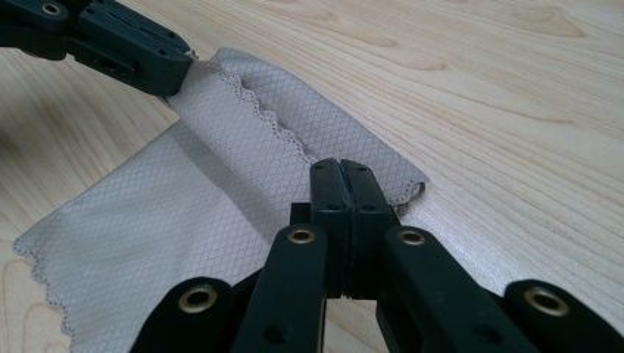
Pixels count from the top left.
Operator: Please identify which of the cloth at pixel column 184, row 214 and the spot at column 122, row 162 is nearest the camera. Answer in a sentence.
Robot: For the cloth at pixel column 184, row 214 versus the spot at column 122, row 162, closer to the camera is the cloth at pixel column 184, row 214.
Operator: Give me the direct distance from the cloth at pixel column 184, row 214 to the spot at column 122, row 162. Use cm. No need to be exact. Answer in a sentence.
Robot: Taking depth into account, the cloth at pixel column 184, row 214 and the spot at column 122, row 162 are 6 cm apart.
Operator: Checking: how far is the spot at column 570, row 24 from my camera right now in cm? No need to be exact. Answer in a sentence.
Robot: In camera coordinates, the spot at column 570, row 24 has a depth of 18 cm.
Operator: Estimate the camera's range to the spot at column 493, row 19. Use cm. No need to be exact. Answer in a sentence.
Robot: The spot at column 493, row 19 sits 19 cm from the camera.
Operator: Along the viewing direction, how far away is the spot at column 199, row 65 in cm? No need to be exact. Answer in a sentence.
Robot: The range from the camera to the spot at column 199, row 65 is 14 cm.
